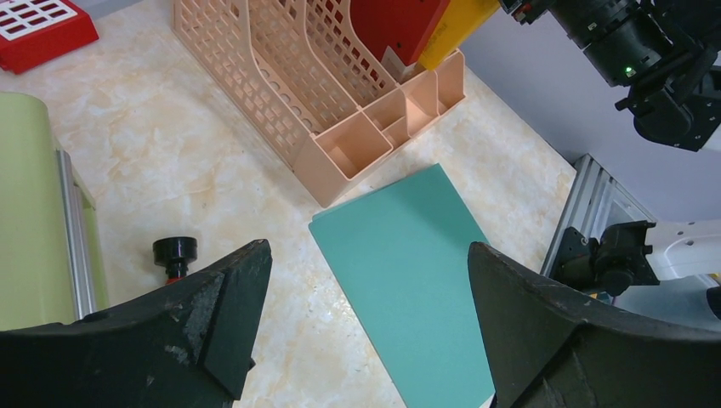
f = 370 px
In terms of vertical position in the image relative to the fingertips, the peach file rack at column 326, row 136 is further up.
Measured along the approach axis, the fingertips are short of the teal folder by 8.4 in.
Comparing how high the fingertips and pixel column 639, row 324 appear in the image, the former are higher.
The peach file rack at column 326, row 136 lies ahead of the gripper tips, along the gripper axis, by 10.3 in.
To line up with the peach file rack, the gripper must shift left.
